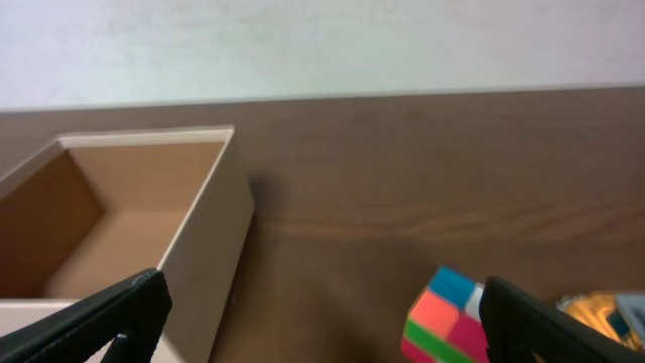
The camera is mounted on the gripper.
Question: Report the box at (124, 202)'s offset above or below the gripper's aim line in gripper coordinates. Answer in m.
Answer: down: 0.104 meters

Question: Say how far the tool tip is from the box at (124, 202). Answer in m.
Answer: 0.350 meters

